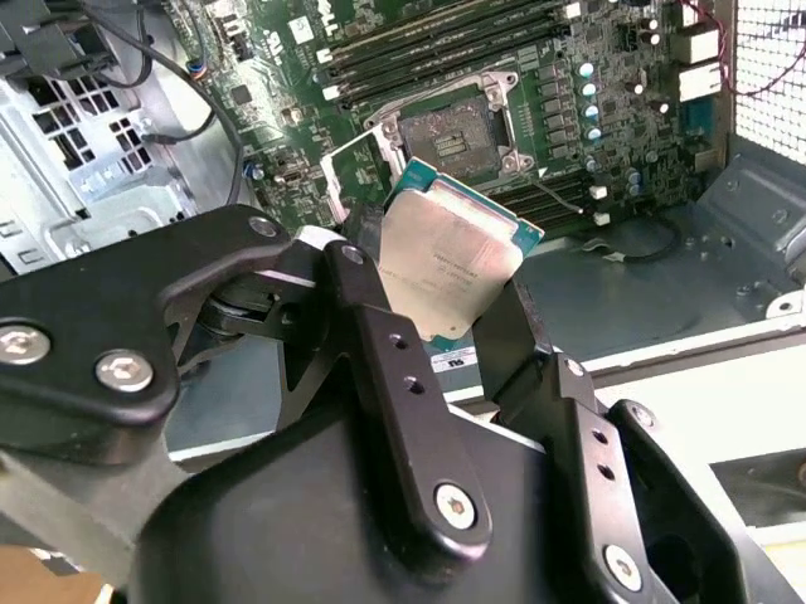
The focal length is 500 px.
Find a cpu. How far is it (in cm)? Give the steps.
Location: (447, 258)
Endpoints: (380, 224), (497, 293)
Span in pixels = sqrt((497 - 380)^2 + (293 - 224)^2) = 136 px
True span ≈ 4.1 cm
Distance from the camera = focal length * true span / span in pixels = 500 * 4.1 / 136 = 15.1 cm
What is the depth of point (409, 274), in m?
0.15
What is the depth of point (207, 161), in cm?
36.3
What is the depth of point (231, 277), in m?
0.09
